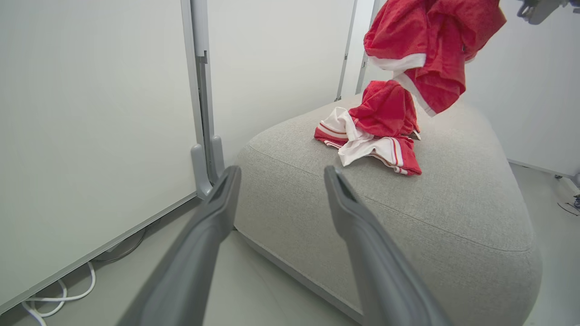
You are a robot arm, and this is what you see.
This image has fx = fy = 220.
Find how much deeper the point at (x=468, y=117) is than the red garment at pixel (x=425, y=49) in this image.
40.3cm.

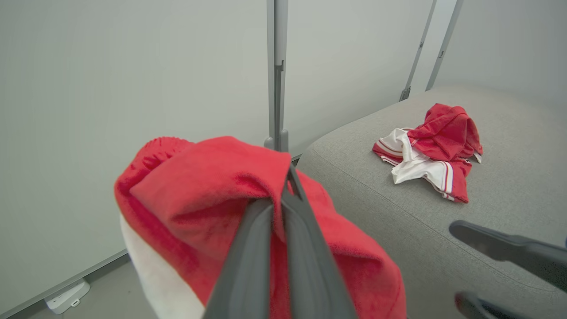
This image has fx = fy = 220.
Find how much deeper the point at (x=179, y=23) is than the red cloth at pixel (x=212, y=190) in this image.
37.8cm.

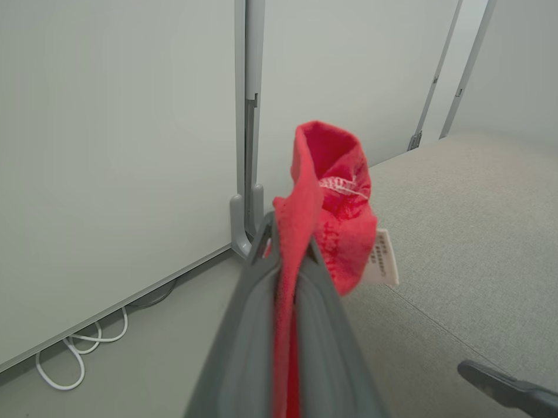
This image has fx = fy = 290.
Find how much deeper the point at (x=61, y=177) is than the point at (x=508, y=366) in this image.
15.7cm.

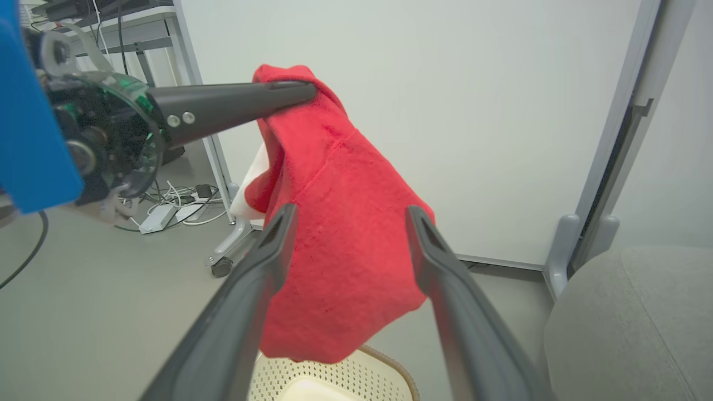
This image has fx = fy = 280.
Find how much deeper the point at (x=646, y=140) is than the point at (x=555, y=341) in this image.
6.9cm.

